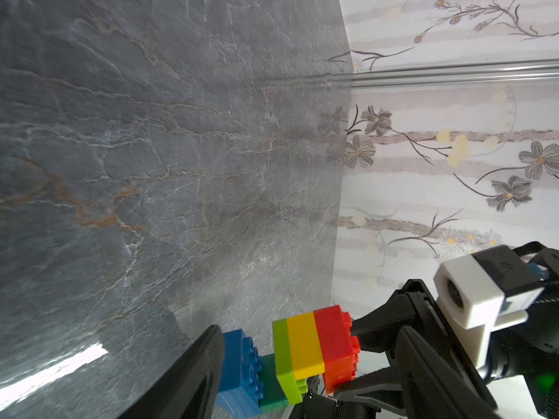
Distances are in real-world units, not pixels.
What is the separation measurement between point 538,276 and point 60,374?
0.813 feet

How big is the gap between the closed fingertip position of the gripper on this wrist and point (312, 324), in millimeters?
68

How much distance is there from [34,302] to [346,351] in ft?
0.50

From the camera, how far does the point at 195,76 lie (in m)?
0.17

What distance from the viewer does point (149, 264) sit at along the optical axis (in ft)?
0.49

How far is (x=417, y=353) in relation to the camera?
74 millimetres

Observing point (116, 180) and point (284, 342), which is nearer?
point (116, 180)

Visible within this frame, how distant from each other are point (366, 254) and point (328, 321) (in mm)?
646

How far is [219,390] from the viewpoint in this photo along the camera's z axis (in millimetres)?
142

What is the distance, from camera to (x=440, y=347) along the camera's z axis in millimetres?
166

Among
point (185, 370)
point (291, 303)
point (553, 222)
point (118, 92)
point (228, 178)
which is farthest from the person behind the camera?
point (553, 222)

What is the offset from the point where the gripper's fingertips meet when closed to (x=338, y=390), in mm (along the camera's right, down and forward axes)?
(31, 71, 68)

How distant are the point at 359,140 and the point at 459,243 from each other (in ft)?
1.39

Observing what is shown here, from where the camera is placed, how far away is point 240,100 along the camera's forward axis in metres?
0.21

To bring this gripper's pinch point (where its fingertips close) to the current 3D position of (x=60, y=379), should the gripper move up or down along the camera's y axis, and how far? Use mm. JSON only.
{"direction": "down", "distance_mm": 21}

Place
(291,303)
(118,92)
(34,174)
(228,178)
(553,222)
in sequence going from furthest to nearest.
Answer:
(553,222) → (291,303) → (228,178) → (118,92) → (34,174)

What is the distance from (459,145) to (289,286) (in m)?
0.64

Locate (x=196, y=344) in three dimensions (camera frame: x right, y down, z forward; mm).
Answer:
(-28, 43, 84)

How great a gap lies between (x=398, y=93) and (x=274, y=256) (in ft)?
2.24

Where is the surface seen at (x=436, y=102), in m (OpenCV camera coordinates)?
(0.477, -0.305, 0.654)

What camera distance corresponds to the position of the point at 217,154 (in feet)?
0.64

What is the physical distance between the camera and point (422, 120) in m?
0.67

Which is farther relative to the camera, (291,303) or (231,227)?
(291,303)

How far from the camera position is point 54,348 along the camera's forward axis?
4.50 inches

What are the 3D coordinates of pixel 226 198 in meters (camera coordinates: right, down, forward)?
(-0.044, -0.009, 0.210)

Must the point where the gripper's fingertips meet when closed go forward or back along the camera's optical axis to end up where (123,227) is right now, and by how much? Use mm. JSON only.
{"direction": "forward", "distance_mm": 41}
